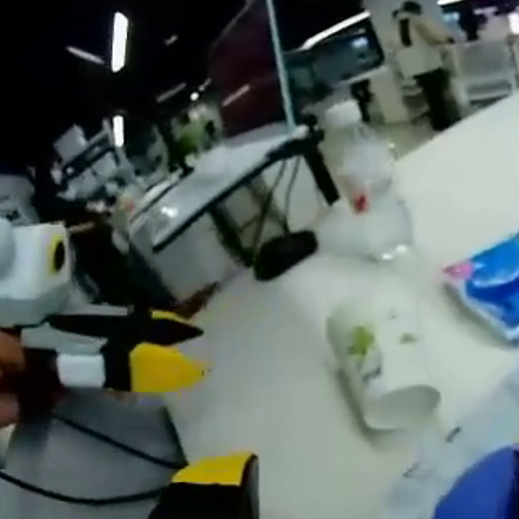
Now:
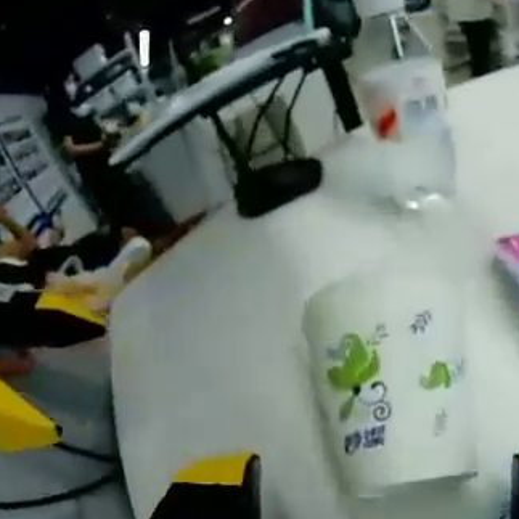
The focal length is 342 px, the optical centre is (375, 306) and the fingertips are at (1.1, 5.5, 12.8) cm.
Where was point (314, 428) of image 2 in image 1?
[336, 395]
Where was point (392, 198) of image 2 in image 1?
[371, 255]
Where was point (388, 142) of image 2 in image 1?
[362, 214]
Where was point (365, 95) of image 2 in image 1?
[342, 182]
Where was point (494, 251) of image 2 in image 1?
[441, 277]
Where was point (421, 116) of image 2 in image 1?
[383, 193]
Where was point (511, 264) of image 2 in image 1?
[453, 283]
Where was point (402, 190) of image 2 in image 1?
[377, 247]
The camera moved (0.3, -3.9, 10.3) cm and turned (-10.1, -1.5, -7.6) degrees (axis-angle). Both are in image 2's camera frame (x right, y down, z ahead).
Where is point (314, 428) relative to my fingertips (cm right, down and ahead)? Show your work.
In image 1: (336, 395)
Lens distortion: small
Without the rotation = (336, 395) rotated by (10.1, 1.5, 7.6) degrees = (339, 328)
Disparity in y = 328 - 428 = -100 px
Pixels from centre = 328 - 306 = 22 px
Depth = (focal length * move down - pixels from centre * move ahead) / disparity = (342 * (-3.9) - 22 * 10.3) / (-100) = (-1333.8 - 226.6) / (-100) = -1560.4 / (-100) = 15.6 cm
Right of the camera ~ -3.0 cm
Down from the camera ~ 5.9 cm
From the fingertips = (right, down, depth) - fingertips = (-3.0, 5.9, 15.6) - (1.1, 5.5, 12.8) = (-4.1, 0.4, 2.8) cm
If I closed now, would that point be between the fingertips? no
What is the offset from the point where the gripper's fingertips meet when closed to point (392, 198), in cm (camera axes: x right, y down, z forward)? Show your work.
In image 1: (371, 255)
Lens distortion: small
Without the rotation = (371, 255) rotated by (10.1, 1.5, 7.6) degrees = (391, 192)
Disparity in y = 192 - 198 = -6 px, too small to triangulate
Depth by eye ~ 27.9 cm
Right of the camera ~ 1.5 cm
Down from the camera ~ -9.2 cm
From the fingertips = (right, down, depth) - fingertips = (1.5, -9.2, 27.9) - (1.1, 5.5, 12.8) = (0.4, -14.7, 15.1) cm
If I closed now, would that point be between the fingertips? no
